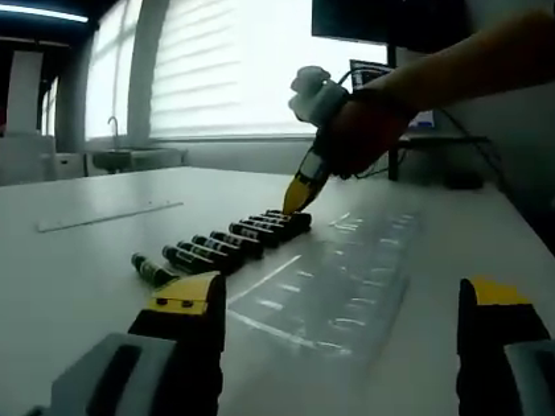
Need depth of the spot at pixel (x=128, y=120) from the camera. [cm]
247

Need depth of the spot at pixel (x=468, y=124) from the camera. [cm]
89

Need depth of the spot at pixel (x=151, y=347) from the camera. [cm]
6

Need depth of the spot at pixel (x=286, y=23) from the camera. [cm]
130

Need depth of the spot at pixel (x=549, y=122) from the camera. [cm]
68

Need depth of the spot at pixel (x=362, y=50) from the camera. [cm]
111

